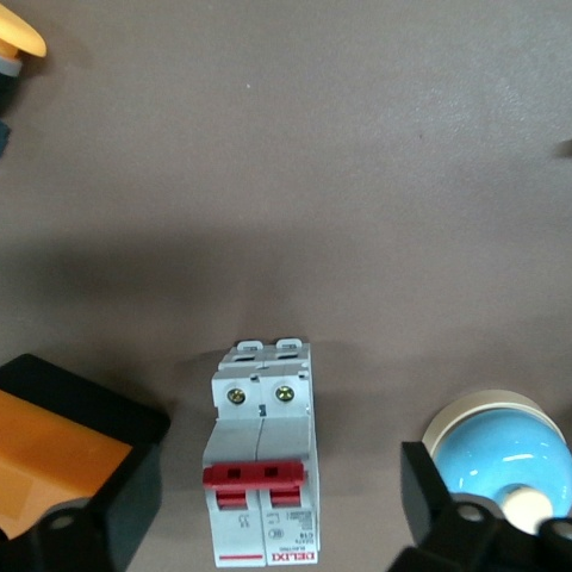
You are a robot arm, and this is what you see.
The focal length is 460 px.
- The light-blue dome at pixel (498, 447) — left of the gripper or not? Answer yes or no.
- No.
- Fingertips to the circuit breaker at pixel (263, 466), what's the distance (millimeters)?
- 21mm.
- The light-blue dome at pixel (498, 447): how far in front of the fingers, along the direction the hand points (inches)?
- 0.7in.
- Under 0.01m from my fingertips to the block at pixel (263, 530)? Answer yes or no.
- No.
